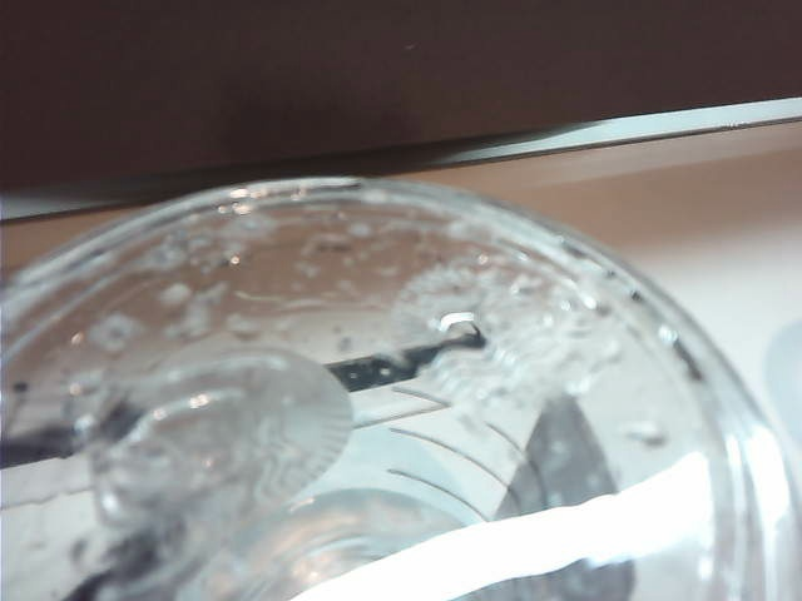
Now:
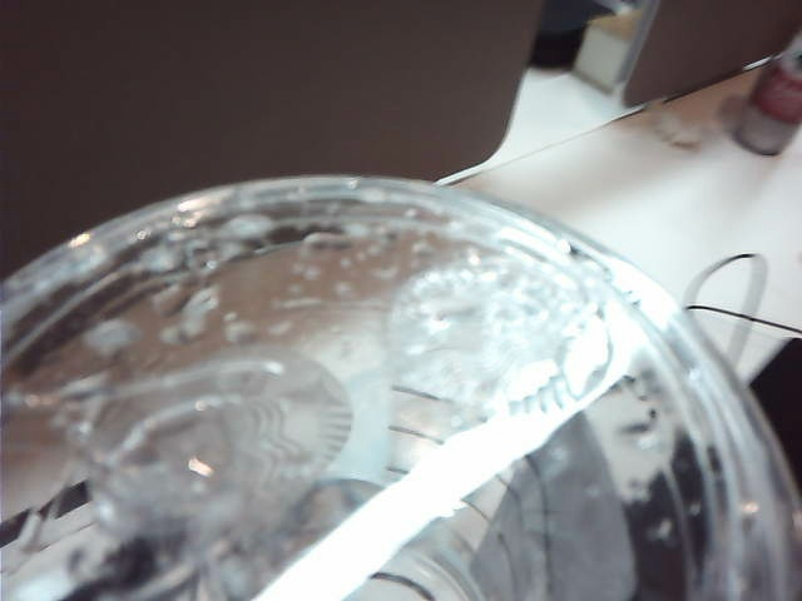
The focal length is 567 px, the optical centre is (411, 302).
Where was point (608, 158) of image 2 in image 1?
out of view
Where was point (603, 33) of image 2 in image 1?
out of view
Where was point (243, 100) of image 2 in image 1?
out of view
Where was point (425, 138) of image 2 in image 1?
out of view
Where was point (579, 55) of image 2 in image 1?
out of view
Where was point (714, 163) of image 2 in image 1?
out of view
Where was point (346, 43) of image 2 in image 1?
out of view
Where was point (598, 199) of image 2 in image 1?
out of view
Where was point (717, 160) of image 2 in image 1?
out of view
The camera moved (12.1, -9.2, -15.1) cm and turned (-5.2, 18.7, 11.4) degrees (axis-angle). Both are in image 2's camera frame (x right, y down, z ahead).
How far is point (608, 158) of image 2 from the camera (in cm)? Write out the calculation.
Same point in image 1: out of view, so can't triangulate
Depth by eye ≈ 67.4 cm
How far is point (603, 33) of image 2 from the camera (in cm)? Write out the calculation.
Same point in image 1: out of view, so can't triangulate
Depth by eye ≈ 73.9 cm
